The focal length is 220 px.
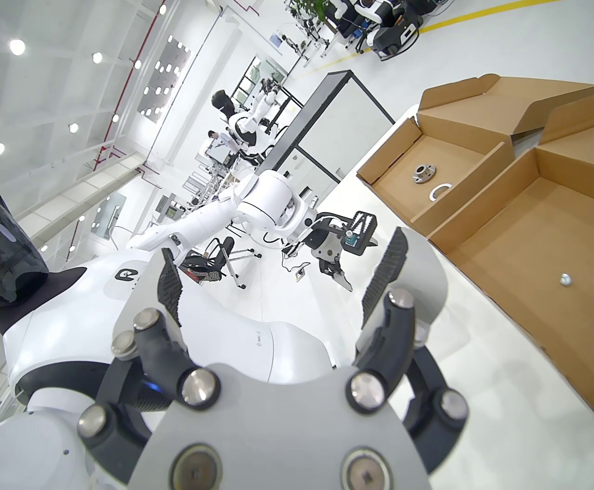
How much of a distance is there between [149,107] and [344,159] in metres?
6.360

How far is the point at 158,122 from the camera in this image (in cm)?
564.4

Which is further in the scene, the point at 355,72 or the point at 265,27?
the point at 265,27

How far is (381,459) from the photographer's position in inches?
1.75

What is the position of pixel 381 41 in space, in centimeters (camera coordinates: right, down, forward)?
(111.2, -224.6, 238.4)

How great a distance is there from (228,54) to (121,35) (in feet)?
7.203

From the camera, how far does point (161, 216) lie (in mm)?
5806

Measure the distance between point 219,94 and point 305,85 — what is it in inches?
126.13

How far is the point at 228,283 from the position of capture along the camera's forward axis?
4067 millimetres

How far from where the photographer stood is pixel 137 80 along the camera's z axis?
5.112 meters

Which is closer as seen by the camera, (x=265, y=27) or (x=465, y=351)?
(x=465, y=351)

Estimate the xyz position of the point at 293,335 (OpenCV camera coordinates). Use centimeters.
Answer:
(1.9, 23.8, 54.2)

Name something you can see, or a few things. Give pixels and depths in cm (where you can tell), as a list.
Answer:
- C-shaped clip [440, 191]
- flanged metal hub [422, 174]: 54.8 cm
- small metal fastener [565, 279]

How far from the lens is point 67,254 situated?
217.54 inches

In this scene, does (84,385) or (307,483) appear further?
(84,385)

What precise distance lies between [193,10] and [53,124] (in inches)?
148.68

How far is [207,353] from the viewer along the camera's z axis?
398mm

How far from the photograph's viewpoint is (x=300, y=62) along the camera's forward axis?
4762 mm
